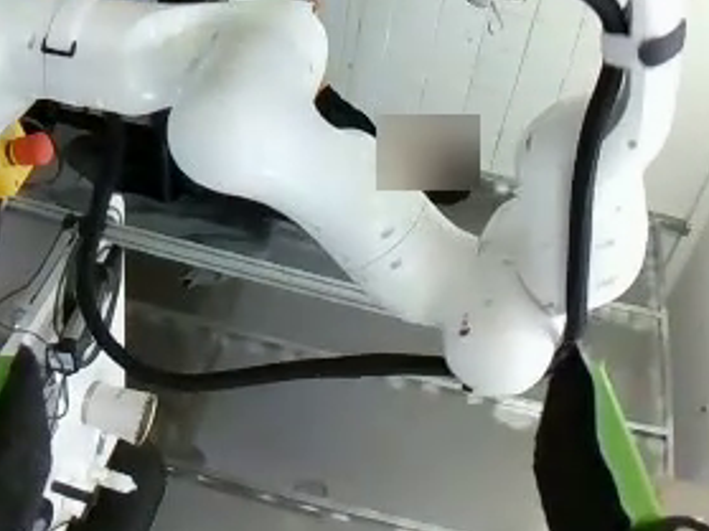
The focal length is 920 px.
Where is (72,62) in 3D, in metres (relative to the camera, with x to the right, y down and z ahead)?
(-0.257, -0.184, 0.802)

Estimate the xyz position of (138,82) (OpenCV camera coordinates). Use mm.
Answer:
(-196, -166, 814)

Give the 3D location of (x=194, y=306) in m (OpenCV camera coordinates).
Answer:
(-0.594, 0.157, 3.420)

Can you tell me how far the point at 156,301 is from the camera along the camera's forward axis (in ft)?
11.230

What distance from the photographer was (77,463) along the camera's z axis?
1.394 meters

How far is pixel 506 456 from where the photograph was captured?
3262 millimetres

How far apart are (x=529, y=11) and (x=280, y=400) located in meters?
1.700

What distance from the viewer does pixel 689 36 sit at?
3.365 m

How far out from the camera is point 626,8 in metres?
0.576

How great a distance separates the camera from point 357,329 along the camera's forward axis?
3406 millimetres

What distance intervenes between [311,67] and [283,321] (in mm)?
2630

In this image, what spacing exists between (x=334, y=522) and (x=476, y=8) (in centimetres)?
193.0

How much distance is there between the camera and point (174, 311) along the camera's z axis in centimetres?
341.9

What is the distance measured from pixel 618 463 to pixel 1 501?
3.31 inches

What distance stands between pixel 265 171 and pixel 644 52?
0.334 meters

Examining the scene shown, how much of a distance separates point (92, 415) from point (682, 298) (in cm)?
299.3

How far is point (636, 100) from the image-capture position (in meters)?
0.610

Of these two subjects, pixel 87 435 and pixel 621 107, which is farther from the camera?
pixel 87 435

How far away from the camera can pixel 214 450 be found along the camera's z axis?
315.7 cm
